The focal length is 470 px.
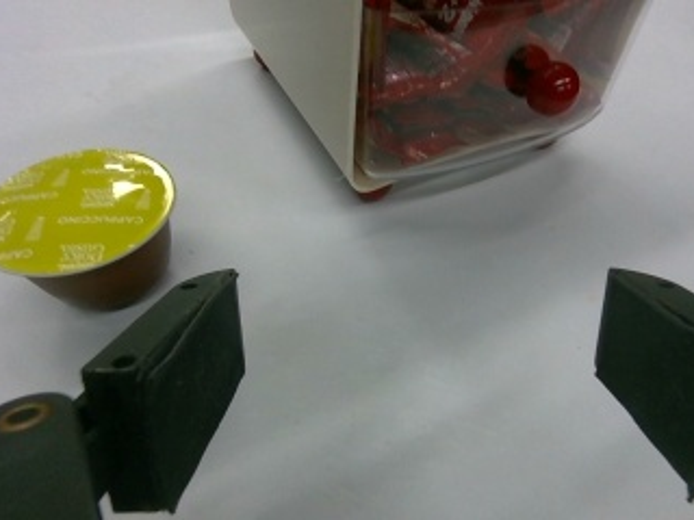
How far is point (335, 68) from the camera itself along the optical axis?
0.151 metres

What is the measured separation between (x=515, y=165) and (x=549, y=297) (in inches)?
3.03

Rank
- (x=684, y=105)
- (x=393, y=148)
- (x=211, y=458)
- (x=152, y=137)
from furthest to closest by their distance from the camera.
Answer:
1. (x=684, y=105)
2. (x=152, y=137)
3. (x=393, y=148)
4. (x=211, y=458)

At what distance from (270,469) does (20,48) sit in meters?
0.287

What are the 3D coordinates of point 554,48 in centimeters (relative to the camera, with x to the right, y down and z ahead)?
(7.2, -7.4, 15.8)

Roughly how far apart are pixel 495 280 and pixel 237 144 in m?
0.133

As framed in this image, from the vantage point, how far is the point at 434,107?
0.157 meters

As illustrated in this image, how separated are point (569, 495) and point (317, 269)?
0.344 feet

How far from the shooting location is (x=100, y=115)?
237mm

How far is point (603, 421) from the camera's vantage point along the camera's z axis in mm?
133

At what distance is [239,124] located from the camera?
23.3cm

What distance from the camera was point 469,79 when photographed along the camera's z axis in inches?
6.08

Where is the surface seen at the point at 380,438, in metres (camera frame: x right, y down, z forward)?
(0.010, 0.050, 0.131)

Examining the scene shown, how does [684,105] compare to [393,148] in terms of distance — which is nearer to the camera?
[393,148]

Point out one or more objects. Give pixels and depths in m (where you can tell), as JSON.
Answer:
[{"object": "clear drawer", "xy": [467, 98]}, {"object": "yellow-lidded coffee capsule", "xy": [76, 213], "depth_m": 0.138}, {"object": "red knob", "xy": [554, 87], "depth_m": 0.146}]

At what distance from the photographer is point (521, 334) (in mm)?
153

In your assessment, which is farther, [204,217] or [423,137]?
[204,217]

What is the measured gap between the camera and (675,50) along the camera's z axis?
0.301 metres
